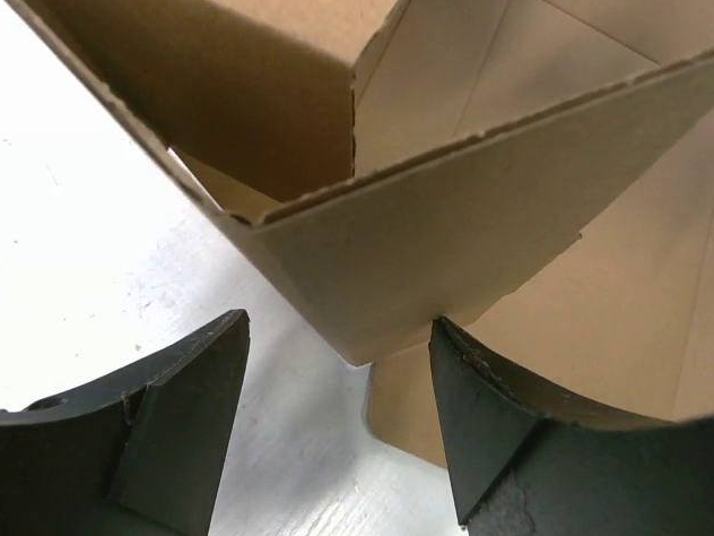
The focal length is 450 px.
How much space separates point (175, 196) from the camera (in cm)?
22.6

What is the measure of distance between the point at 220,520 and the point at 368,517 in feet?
0.213

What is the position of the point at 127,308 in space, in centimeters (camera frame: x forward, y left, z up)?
(20.2, 10.6, -1.8)

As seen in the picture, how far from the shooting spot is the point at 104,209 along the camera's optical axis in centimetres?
21.4

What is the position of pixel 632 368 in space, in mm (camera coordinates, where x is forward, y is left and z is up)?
(255, -159, -58)

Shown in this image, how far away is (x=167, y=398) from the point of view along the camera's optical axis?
86 mm

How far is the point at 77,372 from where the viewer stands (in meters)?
0.188

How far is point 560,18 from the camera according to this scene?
1.020 ft

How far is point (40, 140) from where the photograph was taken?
0.217m

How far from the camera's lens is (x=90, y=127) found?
22.6cm

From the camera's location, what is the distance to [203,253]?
0.220 meters

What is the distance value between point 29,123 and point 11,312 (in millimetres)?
97

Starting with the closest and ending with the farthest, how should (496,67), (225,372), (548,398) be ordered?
(548,398), (225,372), (496,67)

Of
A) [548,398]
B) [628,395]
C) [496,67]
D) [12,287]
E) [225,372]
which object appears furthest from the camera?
[496,67]

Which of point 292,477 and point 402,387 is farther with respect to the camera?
point 402,387

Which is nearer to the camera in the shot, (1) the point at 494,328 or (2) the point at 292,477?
(2) the point at 292,477

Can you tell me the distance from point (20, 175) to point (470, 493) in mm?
237

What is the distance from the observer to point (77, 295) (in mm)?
198

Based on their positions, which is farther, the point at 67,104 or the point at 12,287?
the point at 67,104

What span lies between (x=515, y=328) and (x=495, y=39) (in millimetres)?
190

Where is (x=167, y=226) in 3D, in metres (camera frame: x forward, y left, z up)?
(0.220, 0.094, 0.021)

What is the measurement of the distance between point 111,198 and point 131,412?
17.7 cm
